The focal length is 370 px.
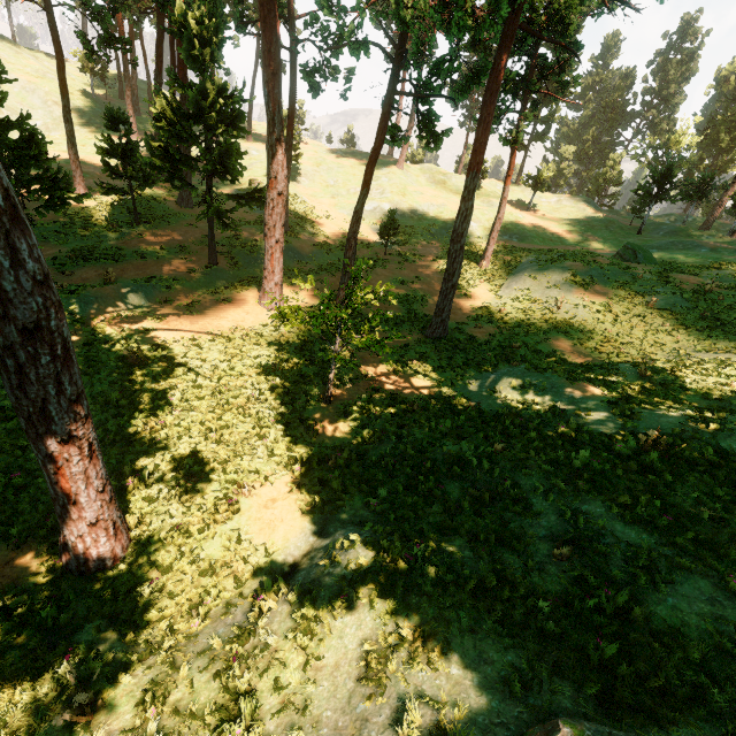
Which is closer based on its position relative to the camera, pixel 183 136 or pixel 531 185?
pixel 183 136

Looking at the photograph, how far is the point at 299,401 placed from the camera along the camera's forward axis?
43.8ft

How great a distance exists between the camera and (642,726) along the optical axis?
4562 millimetres

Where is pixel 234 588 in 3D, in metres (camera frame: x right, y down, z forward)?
(-2.88, 4.74, 7.92)

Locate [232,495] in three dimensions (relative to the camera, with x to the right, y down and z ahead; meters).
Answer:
(-3.62, 3.40, 9.86)

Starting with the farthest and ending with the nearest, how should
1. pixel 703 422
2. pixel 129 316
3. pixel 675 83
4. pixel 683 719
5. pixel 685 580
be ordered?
pixel 675 83
pixel 129 316
pixel 703 422
pixel 685 580
pixel 683 719

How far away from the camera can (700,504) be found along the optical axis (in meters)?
7.61

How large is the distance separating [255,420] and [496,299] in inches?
714

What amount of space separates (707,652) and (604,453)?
4.80 m

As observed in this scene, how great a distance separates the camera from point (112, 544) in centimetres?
777

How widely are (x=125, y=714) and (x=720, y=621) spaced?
905cm

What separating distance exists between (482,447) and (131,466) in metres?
9.63

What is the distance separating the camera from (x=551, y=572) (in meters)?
6.99

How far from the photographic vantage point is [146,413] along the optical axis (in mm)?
11930

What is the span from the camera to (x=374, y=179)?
43.8 meters

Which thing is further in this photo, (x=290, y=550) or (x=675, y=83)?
(x=675, y=83)

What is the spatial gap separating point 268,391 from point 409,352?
701cm

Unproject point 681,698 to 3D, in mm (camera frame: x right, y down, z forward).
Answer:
(4138, 4366, 4859)

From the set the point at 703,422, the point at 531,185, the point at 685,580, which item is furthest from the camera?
the point at 531,185

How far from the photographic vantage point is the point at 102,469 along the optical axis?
23.8ft

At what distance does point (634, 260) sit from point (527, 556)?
31038 millimetres

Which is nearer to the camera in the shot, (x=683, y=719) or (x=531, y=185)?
(x=683, y=719)

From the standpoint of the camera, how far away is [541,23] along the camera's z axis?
859 inches
